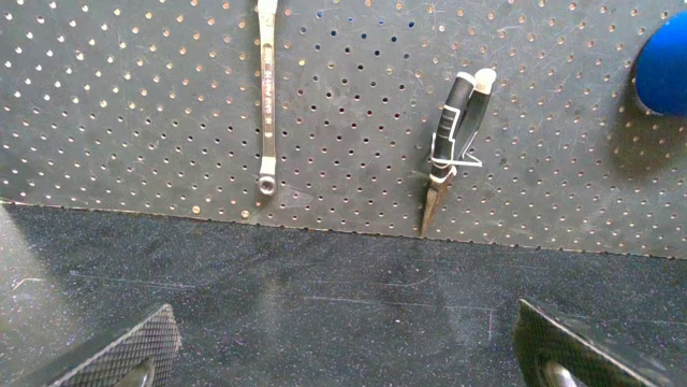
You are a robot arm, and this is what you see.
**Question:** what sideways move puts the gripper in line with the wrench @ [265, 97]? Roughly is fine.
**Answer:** left by 7 cm

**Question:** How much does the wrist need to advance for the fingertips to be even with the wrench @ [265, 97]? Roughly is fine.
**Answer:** 25 cm

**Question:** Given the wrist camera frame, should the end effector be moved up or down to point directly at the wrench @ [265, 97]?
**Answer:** up

